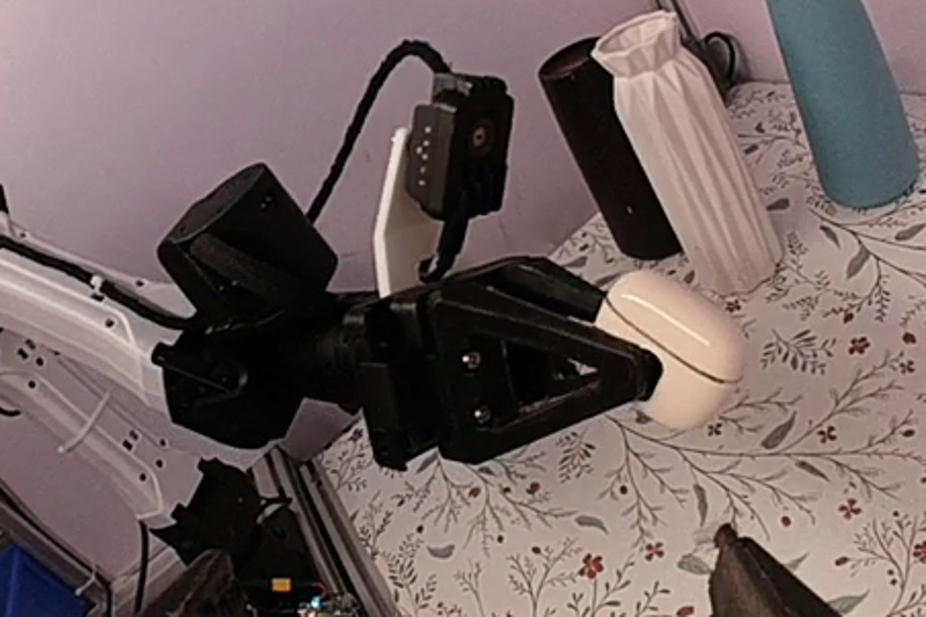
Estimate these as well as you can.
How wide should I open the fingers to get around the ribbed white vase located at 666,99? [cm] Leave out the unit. 7.3
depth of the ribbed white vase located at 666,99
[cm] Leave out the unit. 48.9
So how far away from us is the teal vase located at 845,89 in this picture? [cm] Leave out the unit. 49.2
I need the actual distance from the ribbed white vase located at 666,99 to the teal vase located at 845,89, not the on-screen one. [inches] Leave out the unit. 6.1
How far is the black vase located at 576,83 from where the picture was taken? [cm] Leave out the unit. 58.9
